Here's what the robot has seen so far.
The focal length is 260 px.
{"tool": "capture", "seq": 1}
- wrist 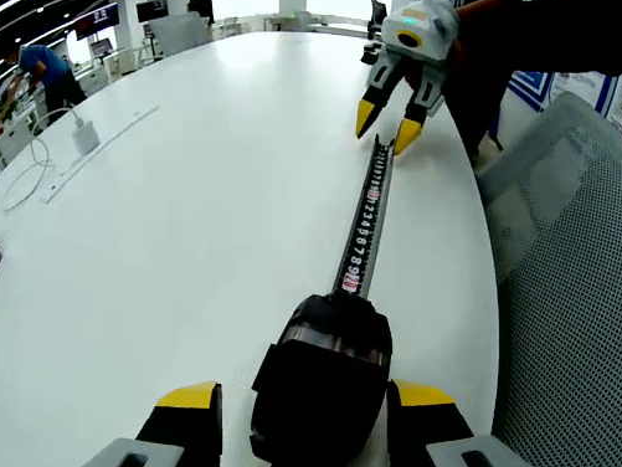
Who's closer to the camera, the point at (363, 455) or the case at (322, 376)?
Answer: the case at (322, 376)
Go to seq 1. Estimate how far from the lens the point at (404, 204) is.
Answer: about 25.9 cm
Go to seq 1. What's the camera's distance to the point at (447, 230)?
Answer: about 23.9 cm
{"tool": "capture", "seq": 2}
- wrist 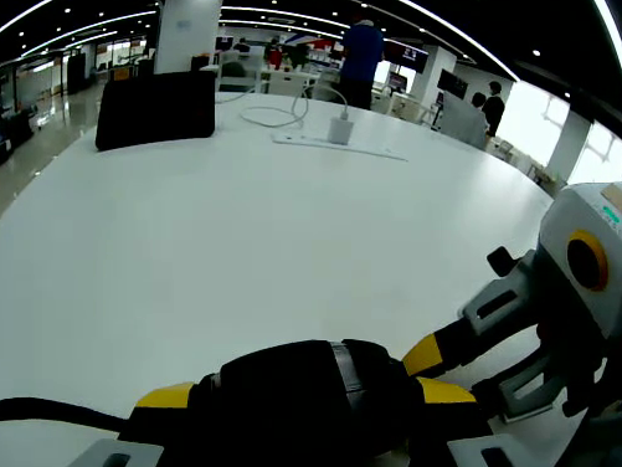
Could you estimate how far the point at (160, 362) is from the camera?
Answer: about 13.1 cm
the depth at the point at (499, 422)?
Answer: about 12.0 cm
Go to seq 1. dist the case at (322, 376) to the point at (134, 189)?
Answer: about 31.8 cm
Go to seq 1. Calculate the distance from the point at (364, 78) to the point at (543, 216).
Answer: about 53.5 cm
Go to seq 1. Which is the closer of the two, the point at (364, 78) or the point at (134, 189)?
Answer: the point at (134, 189)
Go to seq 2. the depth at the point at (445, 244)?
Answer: about 28.9 cm
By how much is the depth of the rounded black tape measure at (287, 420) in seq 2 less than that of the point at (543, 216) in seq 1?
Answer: 14.6 cm
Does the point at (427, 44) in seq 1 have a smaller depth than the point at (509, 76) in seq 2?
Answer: yep
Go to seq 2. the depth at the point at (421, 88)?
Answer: about 485.4 cm
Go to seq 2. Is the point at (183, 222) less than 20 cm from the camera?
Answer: nope
